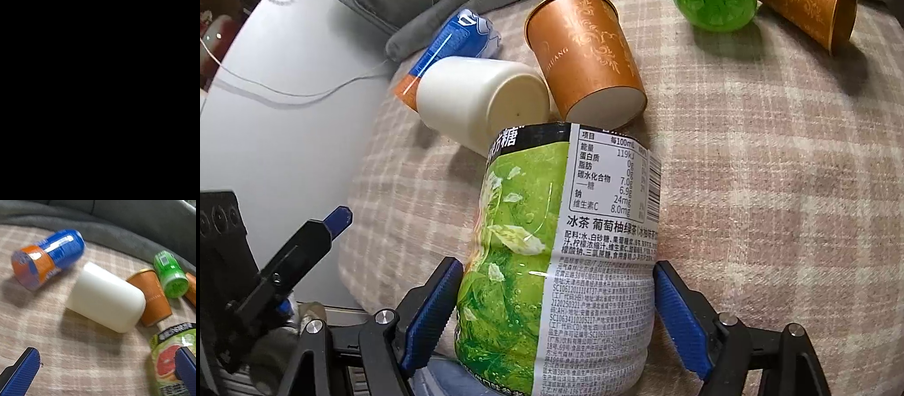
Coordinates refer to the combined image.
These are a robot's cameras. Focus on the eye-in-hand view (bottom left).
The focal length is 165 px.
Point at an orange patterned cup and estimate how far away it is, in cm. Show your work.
Position in the image: (151, 297)
Endpoints: (138, 271), (158, 321)
Apparent span = √((158 - 138)² + (321 - 271)²) = 54 px
Physical span ≈ 8.7 cm
Depth = focal length × physical span / apparent span = 165 × 8.7 / 54 = 26.6 cm
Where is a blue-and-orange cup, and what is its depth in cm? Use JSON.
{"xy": [47, 259], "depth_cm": 20.7}
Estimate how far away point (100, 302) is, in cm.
20.1
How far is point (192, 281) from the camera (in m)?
0.372
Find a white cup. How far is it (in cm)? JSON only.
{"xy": [106, 297], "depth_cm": 20.0}
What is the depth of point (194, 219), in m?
0.375
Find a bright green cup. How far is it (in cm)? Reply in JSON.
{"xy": [170, 272], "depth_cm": 34.5}
